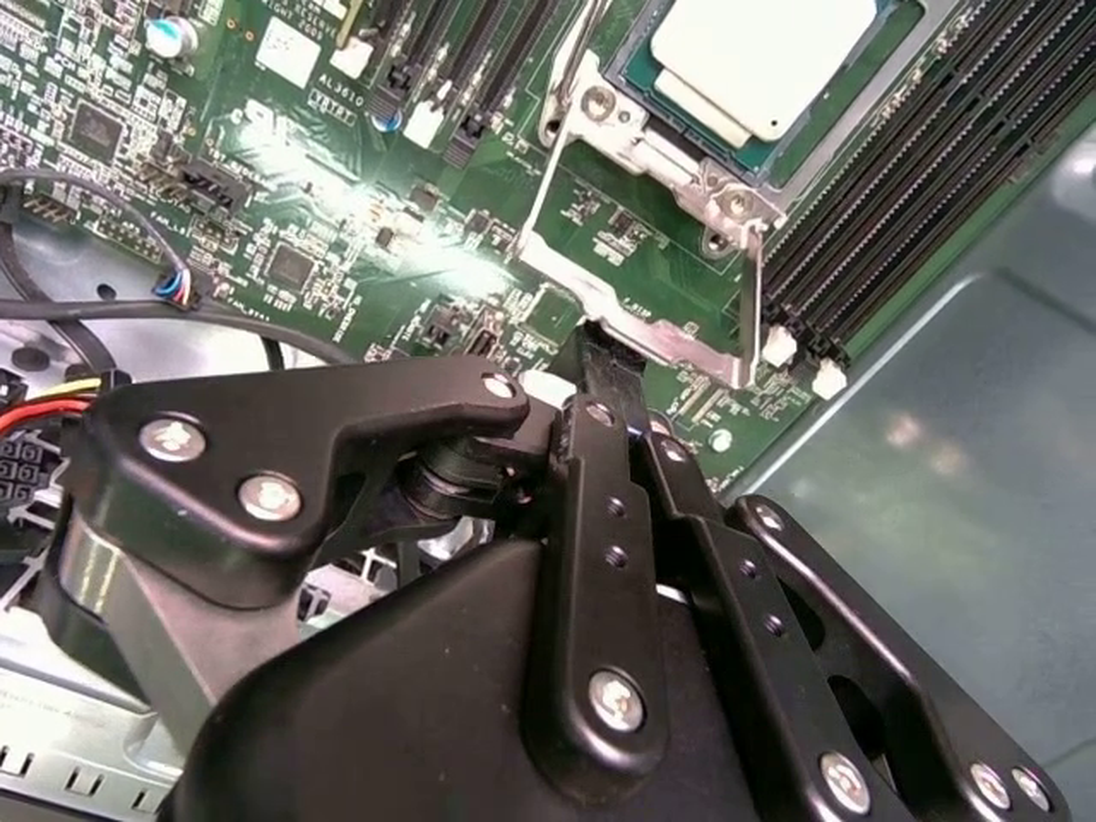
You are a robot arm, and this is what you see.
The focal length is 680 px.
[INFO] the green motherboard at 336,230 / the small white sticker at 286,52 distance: 4.6 cm
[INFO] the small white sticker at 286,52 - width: 1.4 cm
